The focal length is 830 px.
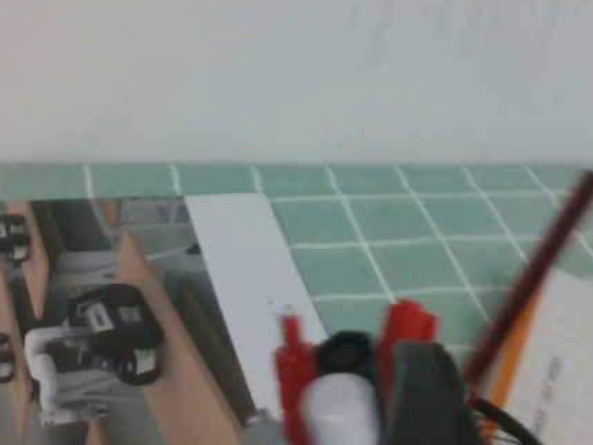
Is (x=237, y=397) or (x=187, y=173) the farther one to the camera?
(x=187, y=173)

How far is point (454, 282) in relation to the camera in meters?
0.47

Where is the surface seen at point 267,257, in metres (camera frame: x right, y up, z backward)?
(-0.016, -0.019, -0.458)

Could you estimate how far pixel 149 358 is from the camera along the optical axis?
38.4 centimetres

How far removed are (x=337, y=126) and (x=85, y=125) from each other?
0.15 meters

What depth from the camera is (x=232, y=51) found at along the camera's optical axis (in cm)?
47.7

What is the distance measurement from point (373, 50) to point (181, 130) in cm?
12.4

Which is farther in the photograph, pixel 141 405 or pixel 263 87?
pixel 263 87

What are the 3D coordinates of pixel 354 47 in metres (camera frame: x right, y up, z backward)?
(0.034, 0.103, -0.495)

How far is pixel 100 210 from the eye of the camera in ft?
1.52

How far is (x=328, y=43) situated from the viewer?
1.604 feet

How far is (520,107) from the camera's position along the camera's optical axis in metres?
0.56

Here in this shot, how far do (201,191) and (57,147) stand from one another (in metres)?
0.09

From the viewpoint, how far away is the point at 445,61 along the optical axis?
1.698 feet

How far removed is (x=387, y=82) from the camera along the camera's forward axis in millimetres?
517

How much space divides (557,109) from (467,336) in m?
0.21

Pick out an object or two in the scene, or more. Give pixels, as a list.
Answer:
- holder among red pens (408, 329)
- pen (344, 442)
